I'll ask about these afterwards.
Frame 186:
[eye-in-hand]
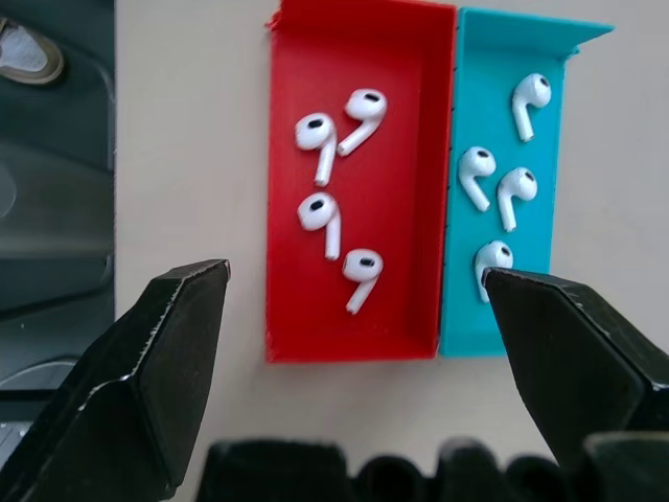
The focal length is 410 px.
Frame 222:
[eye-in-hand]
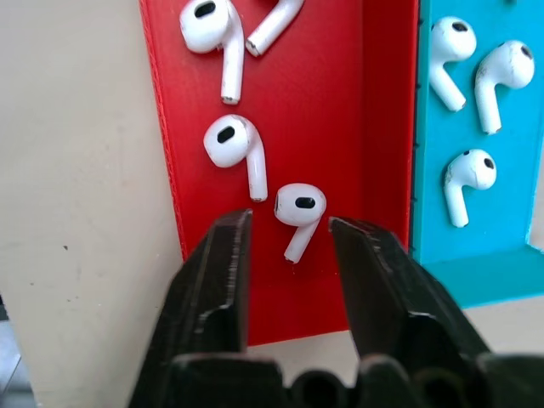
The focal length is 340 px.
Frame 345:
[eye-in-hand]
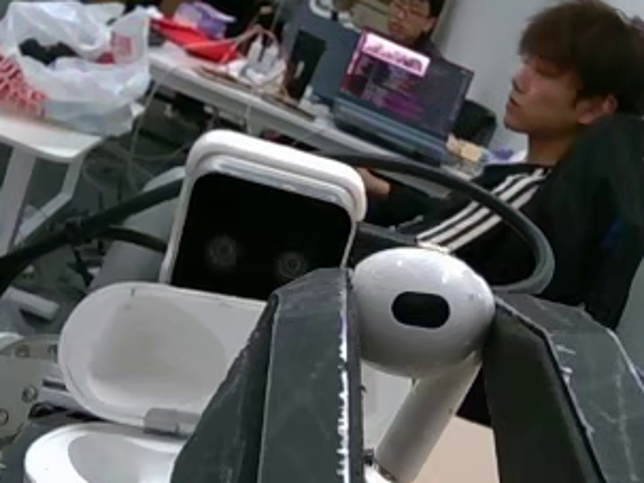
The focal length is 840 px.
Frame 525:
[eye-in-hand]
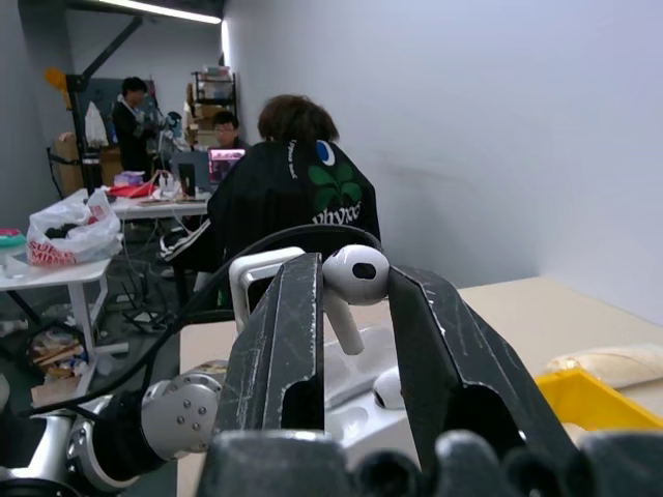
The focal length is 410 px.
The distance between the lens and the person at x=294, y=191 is 40 in.
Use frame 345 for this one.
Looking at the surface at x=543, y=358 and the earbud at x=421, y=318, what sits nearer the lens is the surface at x=543, y=358.
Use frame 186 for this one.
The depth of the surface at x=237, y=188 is 7 in.
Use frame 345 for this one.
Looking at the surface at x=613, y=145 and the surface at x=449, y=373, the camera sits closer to the surface at x=449, y=373.
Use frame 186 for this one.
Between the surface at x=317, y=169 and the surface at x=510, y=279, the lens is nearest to the surface at x=510, y=279.
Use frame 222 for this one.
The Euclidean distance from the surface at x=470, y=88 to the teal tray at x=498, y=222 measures 2 in.
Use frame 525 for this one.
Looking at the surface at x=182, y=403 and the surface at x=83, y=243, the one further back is the surface at x=83, y=243.
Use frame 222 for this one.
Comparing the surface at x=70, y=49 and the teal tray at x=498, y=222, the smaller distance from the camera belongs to the surface at x=70, y=49.
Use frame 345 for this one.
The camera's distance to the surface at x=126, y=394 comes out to 7 in.
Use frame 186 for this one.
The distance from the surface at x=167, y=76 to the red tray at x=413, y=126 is 4 in.
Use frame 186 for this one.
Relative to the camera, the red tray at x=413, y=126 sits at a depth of 8 in.
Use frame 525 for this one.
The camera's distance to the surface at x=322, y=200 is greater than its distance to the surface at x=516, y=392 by 39 in.
